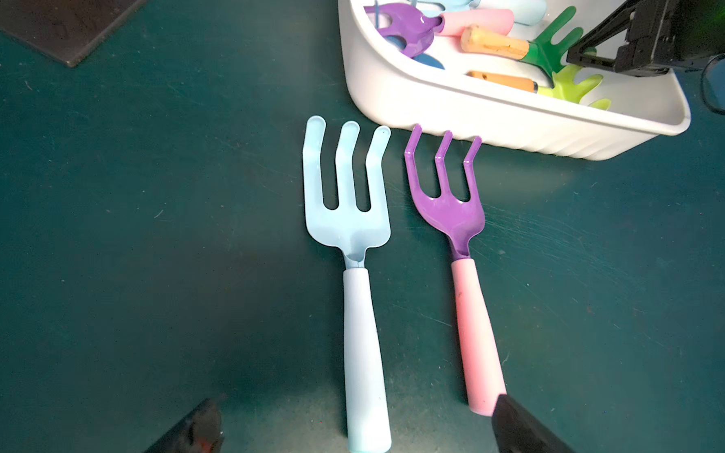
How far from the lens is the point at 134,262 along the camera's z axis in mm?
157

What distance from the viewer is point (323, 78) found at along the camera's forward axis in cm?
24.2

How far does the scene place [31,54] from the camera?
177 mm

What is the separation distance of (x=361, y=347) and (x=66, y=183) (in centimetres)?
19.7

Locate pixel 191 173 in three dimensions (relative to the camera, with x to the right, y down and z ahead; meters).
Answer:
(-0.115, -0.033, 0.183)

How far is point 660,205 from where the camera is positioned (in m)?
0.336

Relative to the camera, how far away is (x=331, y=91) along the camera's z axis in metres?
0.240

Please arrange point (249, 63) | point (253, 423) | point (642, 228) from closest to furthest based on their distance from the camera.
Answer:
1. point (253, 423)
2. point (249, 63)
3. point (642, 228)

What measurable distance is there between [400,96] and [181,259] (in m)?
0.178

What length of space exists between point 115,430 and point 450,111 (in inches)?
10.86

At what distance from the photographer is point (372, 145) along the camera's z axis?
0.707 ft

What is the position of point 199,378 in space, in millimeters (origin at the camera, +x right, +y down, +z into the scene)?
(-92, 80, 148)

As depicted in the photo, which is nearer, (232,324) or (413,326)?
(232,324)

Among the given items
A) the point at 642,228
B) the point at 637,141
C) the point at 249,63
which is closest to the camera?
the point at 249,63

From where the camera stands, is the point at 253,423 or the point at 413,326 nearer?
the point at 253,423

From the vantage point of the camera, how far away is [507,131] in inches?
9.56

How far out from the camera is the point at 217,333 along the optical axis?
15.8cm

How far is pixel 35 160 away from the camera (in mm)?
159

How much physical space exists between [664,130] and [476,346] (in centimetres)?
24.9

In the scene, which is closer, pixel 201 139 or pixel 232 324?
pixel 232 324

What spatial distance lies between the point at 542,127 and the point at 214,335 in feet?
0.947

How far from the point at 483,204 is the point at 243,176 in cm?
20.2

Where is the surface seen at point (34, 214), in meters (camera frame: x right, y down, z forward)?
(-0.184, -0.006, 0.150)
